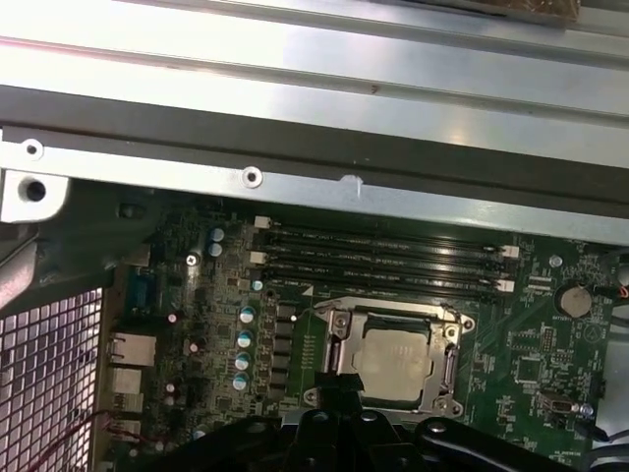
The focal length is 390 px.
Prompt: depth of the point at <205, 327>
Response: 243 mm

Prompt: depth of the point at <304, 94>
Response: 264 mm

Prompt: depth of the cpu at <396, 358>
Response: 241 mm

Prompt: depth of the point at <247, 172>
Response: 91 mm

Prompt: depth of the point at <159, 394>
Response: 240 mm

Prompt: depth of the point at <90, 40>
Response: 242 mm

